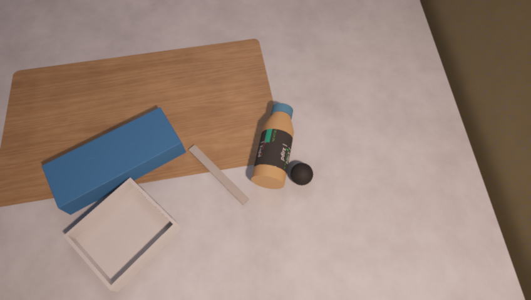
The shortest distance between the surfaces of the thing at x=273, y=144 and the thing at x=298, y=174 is 0.005m.
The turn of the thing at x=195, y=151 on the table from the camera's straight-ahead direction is 46 deg.
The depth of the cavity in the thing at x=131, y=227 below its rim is 0.018m.
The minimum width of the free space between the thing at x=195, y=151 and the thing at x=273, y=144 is 0.018m.
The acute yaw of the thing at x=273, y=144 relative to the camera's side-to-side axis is 79 deg.
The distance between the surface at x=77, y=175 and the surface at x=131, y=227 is 0.093m.
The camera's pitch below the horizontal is 64 deg.
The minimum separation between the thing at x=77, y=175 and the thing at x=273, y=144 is 0.100m.
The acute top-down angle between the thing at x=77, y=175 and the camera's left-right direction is 33 deg.
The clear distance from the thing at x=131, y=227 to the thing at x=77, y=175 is 0.005m.
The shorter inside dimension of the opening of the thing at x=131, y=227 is 0.083m.
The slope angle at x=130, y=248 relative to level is 0 deg.
